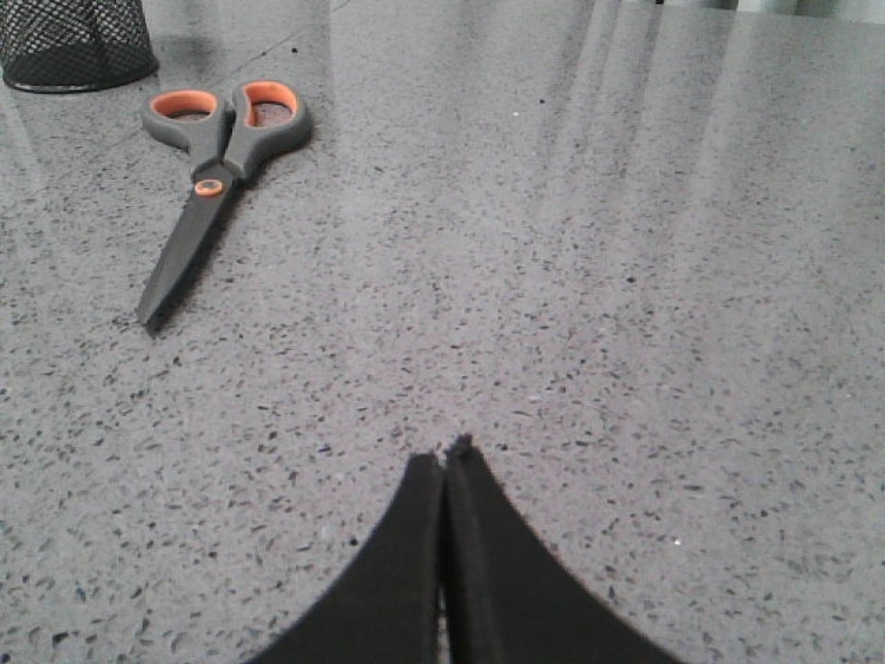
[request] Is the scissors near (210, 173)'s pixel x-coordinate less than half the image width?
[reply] yes
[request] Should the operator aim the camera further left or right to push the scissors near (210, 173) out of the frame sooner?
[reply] right
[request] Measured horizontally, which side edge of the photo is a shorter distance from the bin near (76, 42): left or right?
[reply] left
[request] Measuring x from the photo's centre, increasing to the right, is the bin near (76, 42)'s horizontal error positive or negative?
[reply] negative
